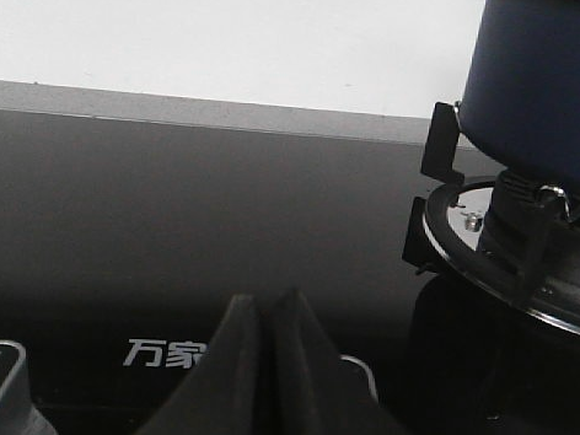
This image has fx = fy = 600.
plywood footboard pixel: Not in view
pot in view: Yes
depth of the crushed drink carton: Crushed drink carton not visible
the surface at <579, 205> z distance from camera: 26.8cm
